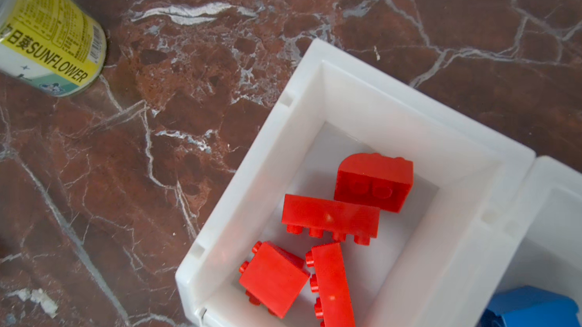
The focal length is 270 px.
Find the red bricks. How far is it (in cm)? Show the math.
Location: (330, 215)
Edge pixels: (282, 213), (378, 227)
Size in pixels = sqrt((378 - 282)**2 + (227 - 213)**2) = 97 px
Actual size ~ 6.3 cm
Depth = focal length * actual size / size in pixels = 270 * 6.3 / 97 = 17.5 cm
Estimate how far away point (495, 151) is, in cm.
12.3
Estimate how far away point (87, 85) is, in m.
0.254
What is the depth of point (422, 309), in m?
0.122
